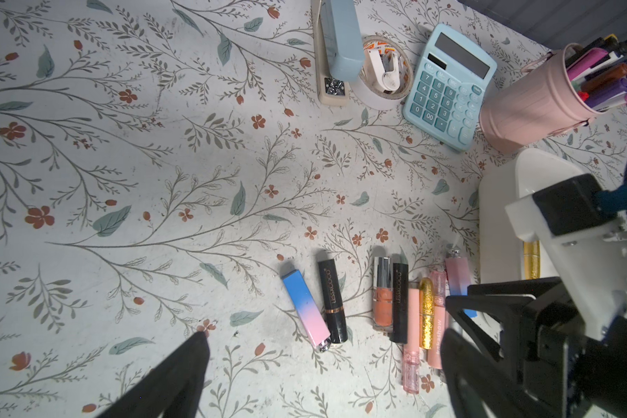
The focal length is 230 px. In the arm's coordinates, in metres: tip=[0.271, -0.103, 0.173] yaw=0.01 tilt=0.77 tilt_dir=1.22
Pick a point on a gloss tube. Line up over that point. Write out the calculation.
Gloss tube: pixel (293, 280)
Where the gripper would land: (274, 299)
Offset right in the picture ≈ 0.016 m
Offset up in the picture ≈ 0.018 m
Picture right, in the arm's axes = (cos(yaw), sin(yaw)) = (cos(0.01), sin(0.01)) = (1.000, 0.010)
Picture up, in the arm's axes = (-sin(yaw), cos(yaw)) = (-0.010, 1.000)
Move = offset right × picture right + offset up × picture up = 0.016 × (1.000, 0.010) + 0.018 × (-0.010, 1.000) = (0.016, 0.018) m
New position = tip + move = (0.271, -0.103) + (0.016, 0.018) = (0.287, -0.085) m
Length of the move = √(0.016² + 0.018²) = 0.024 m
Lined up already (within 0.02 m)? 0.024 ≥ 0.02, so no
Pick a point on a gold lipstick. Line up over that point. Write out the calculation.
Gold lipstick: pixel (426, 283)
Where the gripper would land: (274, 299)
Offset right in the picture ≈ 0.179 m
Offset up in the picture ≈ 0.011 m
Picture right, in the arm's axes = (cos(yaw), sin(yaw)) = (cos(0.01), sin(0.01)) = (1.000, 0.010)
Picture up, in the arm's axes = (-sin(yaw), cos(yaw)) = (-0.010, 1.000)
Move = offset right × picture right + offset up × picture up = 0.179 × (1.000, 0.010) + 0.011 × (-0.010, 1.000) = (0.179, 0.013) m
New position = tip + move = (0.271, -0.103) + (0.179, 0.013) = (0.450, -0.090) m
Length of the move = √(0.179² + 0.013²) = 0.179 m
Lined up already (within 0.02 m)? 0.179 ≥ 0.02, so no
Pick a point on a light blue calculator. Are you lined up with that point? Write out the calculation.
Light blue calculator: pixel (456, 68)
Where the gripper would land: (274, 299)
Offset right in the picture ≈ 0.256 m
Offset up in the picture ≈ 0.302 m
Picture right, in the arm's axes = (cos(yaw), sin(yaw)) = (cos(0.01), sin(0.01)) = (1.000, 0.010)
Picture up, in the arm's axes = (-sin(yaw), cos(yaw)) = (-0.010, 1.000)
Move = offset right × picture right + offset up × picture up = 0.256 × (1.000, 0.010) + 0.302 × (-0.010, 1.000) = (0.253, 0.305) m
New position = tip + move = (0.271, -0.103) + (0.253, 0.305) = (0.524, 0.202) m
Length of the move = √(0.253² + 0.305²) = 0.396 m
Lined up (within 0.02 m)? 0.396 ≥ 0.02, so no
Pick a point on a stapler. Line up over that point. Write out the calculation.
Stapler: pixel (338, 41)
Where the gripper would land: (274, 299)
Offset right in the picture ≈ 0.048 m
Offset up in the picture ≈ 0.250 m
Picture right, in the arm's axes = (cos(yaw), sin(yaw)) = (cos(0.01), sin(0.01)) = (1.000, 0.010)
Picture up, in the arm's axes = (-sin(yaw), cos(yaw)) = (-0.010, 1.000)
Move = offset right × picture right + offset up × picture up = 0.048 × (1.000, 0.010) + 0.250 × (-0.010, 1.000) = (0.045, 0.250) m
New position = tip + move = (0.271, -0.103) + (0.045, 0.250) = (0.316, 0.147) m
Length of the move = √(0.045² + 0.250²) = 0.254 m
Lined up already (within 0.02 m)? 0.254 ≥ 0.02, so no
